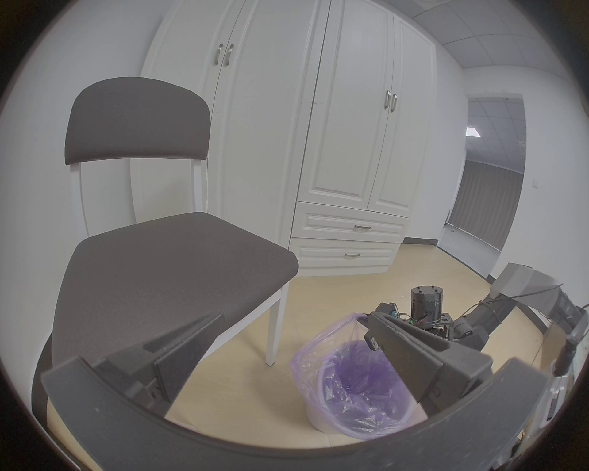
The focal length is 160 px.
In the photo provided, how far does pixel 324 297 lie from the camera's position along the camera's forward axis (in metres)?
0.799

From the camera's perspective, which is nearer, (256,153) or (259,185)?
(256,153)

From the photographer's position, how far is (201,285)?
17.8 centimetres

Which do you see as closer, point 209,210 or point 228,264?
point 228,264

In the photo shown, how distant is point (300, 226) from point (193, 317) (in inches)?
26.24

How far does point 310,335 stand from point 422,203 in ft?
6.403

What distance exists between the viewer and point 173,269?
0.626ft

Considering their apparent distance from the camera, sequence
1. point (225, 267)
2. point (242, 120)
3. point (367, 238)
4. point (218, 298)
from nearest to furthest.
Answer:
point (218, 298) → point (225, 267) → point (242, 120) → point (367, 238)

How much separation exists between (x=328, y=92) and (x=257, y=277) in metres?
0.773

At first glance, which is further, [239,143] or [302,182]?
[302,182]

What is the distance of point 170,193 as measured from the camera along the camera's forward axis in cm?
57.8

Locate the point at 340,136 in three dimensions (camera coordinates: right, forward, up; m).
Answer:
(0.211, 0.629, 0.449)

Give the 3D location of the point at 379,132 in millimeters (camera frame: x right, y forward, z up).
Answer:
(425, 645, 517)

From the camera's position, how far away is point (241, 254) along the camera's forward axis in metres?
0.261

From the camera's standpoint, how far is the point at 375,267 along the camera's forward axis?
1031 mm

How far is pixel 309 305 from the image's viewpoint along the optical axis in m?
0.738

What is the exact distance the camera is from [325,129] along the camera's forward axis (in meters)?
0.605

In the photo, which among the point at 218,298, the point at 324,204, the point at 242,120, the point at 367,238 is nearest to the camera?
the point at 218,298

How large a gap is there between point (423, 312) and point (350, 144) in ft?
2.350

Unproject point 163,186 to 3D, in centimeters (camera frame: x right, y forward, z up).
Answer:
(-57.0, 55.8, 21.7)

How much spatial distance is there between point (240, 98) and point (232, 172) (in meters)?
0.308

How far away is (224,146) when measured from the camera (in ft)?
1.832

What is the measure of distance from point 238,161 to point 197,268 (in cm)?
53.5
